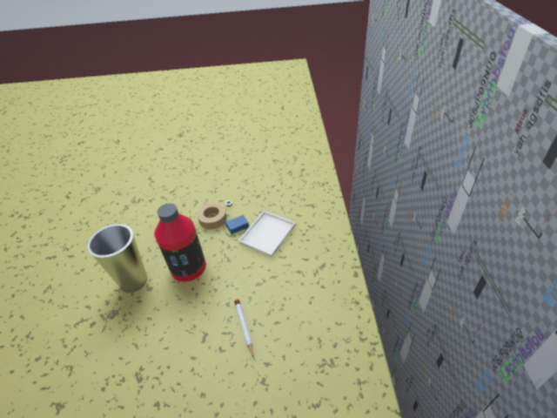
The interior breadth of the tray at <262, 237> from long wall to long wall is 2.7 inches.
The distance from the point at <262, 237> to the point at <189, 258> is 6.0 inches.
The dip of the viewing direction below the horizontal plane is 44°.
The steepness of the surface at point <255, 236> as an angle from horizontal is 0°.
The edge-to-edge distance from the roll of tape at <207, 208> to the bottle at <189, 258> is 2.4 inches.
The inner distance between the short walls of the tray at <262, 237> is 3.4 inches.
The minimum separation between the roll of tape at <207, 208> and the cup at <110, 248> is 5.3 inches.
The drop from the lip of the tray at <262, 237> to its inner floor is 0.3 inches.
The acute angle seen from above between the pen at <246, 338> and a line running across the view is 71°.
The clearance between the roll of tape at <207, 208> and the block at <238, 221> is 0.3 inches.
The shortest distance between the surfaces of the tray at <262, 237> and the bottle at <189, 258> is 2.7 inches.
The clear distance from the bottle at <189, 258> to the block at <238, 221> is 2.7 inches.
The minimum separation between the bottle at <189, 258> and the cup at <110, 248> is 1.2 inches.
